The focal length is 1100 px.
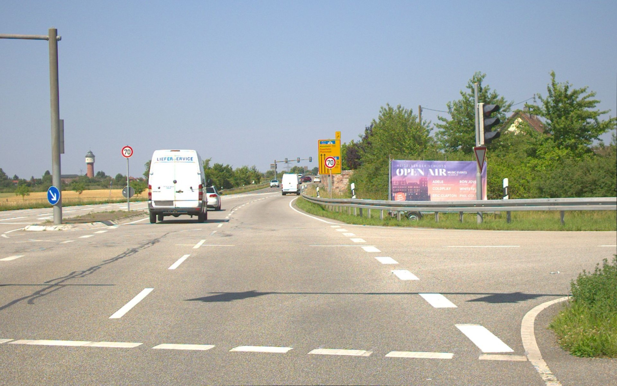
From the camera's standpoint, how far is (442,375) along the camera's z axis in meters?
8.24

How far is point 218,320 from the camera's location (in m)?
11.3

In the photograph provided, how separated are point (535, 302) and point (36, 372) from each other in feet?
20.6

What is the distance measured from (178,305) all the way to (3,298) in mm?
2430

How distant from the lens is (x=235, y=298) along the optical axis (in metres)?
13.5

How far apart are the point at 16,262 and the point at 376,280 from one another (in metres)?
7.43

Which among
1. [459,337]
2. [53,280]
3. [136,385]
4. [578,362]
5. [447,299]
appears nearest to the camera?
[136,385]

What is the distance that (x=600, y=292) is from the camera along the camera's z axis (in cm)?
1111

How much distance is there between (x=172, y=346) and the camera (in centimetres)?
960

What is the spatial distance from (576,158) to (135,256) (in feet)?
97.7

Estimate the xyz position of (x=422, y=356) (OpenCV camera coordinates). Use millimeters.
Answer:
(948, 1358, 8971)

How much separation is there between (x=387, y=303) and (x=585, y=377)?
184 inches

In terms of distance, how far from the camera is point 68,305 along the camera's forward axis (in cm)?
1274

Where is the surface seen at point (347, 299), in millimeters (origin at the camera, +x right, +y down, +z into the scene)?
(480, 1289, 12960)

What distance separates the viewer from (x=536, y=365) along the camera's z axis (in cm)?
859

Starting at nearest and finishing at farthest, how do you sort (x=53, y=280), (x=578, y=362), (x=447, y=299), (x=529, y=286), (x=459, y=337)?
(x=578, y=362) < (x=459, y=337) < (x=447, y=299) < (x=529, y=286) < (x=53, y=280)

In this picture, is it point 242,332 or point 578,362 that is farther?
point 242,332

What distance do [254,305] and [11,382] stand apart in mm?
4829

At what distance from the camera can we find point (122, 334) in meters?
10.4

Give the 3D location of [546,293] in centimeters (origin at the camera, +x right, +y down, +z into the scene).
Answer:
(293, 127, 1345)

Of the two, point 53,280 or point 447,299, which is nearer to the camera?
point 447,299

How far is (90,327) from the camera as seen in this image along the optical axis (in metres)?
10.9
